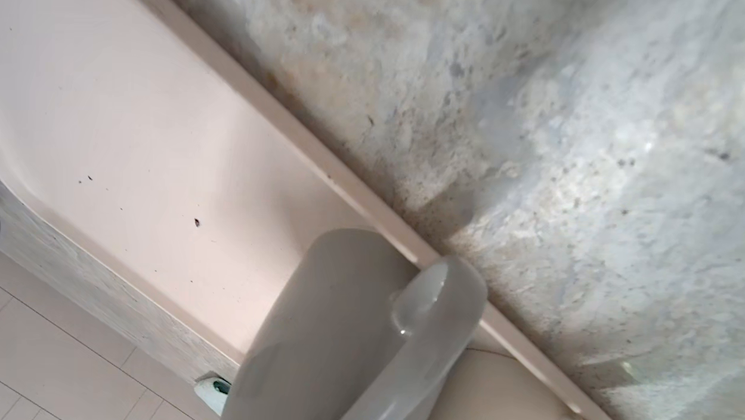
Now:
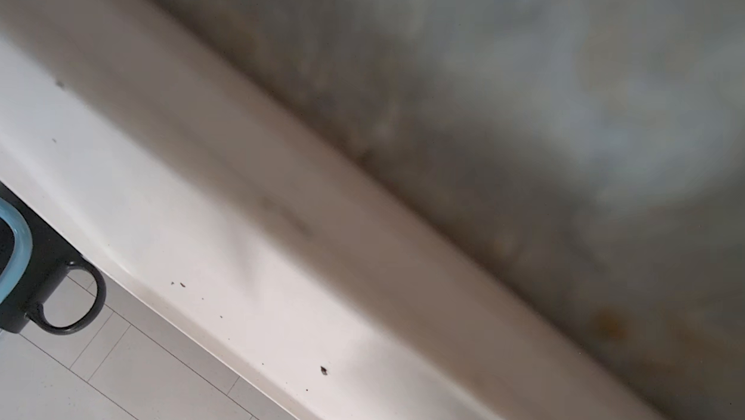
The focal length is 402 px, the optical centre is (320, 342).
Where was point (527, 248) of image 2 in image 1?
[249, 45]
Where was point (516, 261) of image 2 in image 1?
[249, 53]
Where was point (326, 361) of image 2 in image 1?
[198, 207]
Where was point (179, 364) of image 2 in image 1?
[67, 337]
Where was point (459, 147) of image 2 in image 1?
[221, 2]
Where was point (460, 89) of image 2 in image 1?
out of view
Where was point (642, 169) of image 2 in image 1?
[258, 4]
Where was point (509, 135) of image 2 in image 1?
out of view
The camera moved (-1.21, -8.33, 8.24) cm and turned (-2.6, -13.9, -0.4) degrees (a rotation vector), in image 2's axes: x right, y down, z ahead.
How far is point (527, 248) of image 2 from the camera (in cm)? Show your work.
Same point in image 1: (249, 45)
Lens distortion: small, but non-square pixels can throw off triangulation
Depth ≈ 4.0 cm
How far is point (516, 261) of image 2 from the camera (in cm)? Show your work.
Same point in image 1: (249, 53)
Lens distortion: small, but non-square pixels can throw off triangulation
Depth ≈ 4.2 cm
